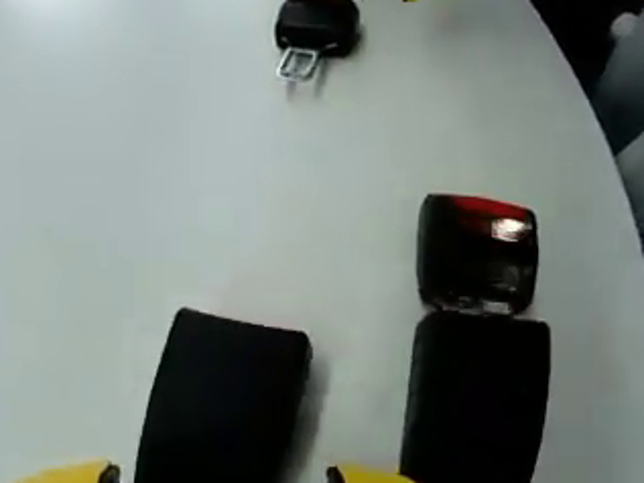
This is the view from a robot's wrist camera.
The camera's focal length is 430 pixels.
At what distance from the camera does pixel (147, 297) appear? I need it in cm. Estimated at 18.6 cm.
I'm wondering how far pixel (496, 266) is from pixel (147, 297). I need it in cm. The distance is about 15.3 cm.
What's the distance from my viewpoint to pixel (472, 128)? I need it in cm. I'd estimate 23.5 cm.
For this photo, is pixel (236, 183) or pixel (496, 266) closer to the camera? Pixel (496, 266) is closest.
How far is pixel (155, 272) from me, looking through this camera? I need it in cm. 19.2 cm or so.
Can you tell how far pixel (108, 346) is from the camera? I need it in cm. That's 17.4 cm.
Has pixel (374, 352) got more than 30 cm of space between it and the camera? No
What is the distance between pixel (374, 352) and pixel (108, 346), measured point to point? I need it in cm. It's about 11.8 cm.
